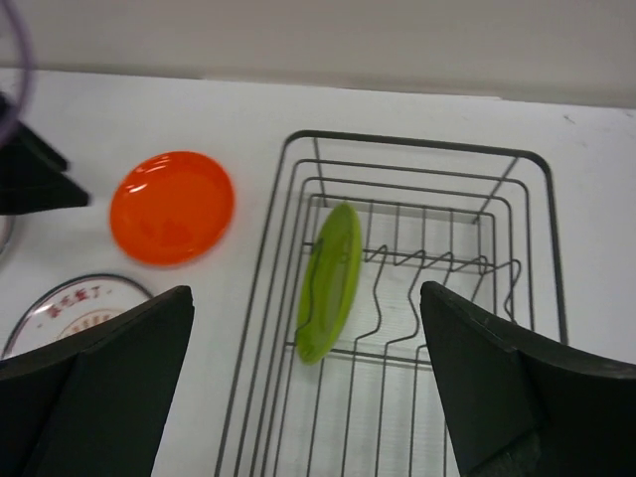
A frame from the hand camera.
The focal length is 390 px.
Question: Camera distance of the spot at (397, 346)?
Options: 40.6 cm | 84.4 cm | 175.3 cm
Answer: 40.6 cm

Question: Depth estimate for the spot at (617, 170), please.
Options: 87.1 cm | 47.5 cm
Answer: 47.5 cm

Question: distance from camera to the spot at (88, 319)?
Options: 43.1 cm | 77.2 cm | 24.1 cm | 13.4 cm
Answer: 43.1 cm

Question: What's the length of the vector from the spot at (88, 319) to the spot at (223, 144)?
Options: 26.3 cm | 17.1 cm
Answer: 26.3 cm

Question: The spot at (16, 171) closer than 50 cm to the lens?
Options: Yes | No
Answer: Yes

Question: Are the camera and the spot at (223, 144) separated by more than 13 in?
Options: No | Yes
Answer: Yes

